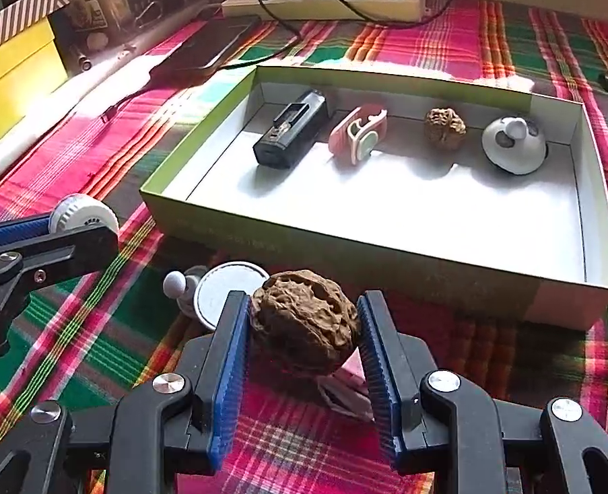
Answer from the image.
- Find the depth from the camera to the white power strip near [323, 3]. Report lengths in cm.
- Approximately 42 cm
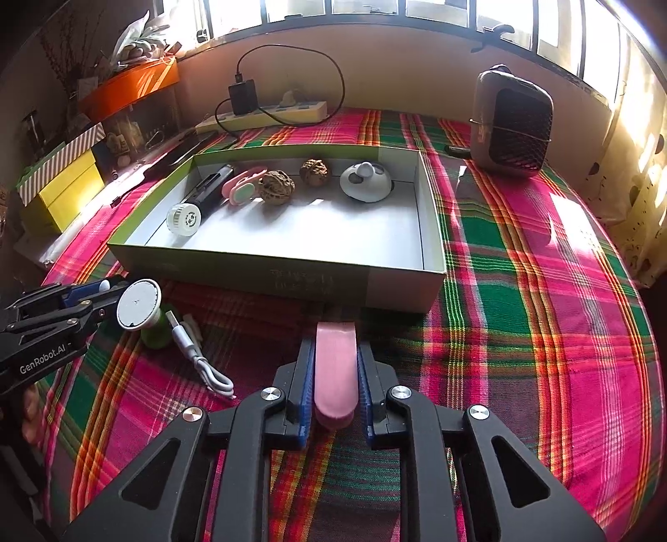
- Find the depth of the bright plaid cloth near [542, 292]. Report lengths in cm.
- Approximately 14 cm
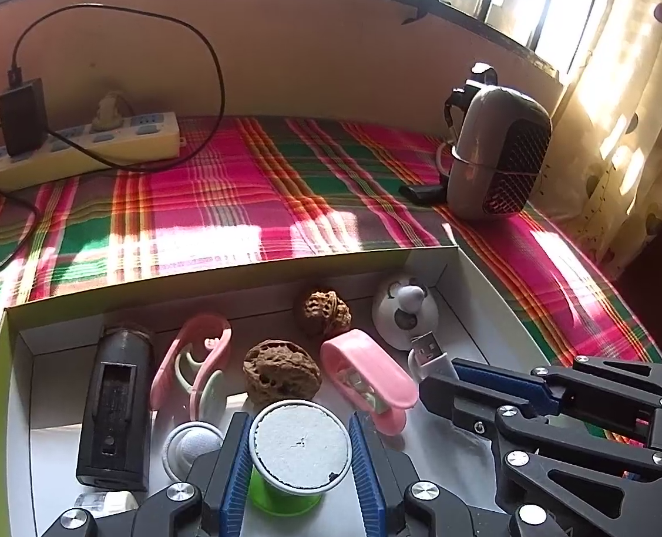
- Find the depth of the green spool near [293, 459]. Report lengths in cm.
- Approximately 10 cm
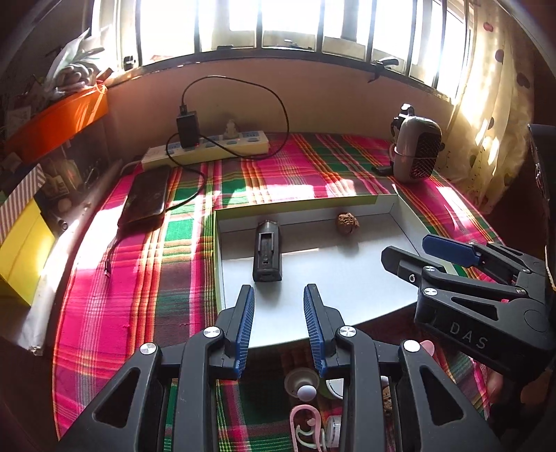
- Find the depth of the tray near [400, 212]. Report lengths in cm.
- Approximately 26 cm
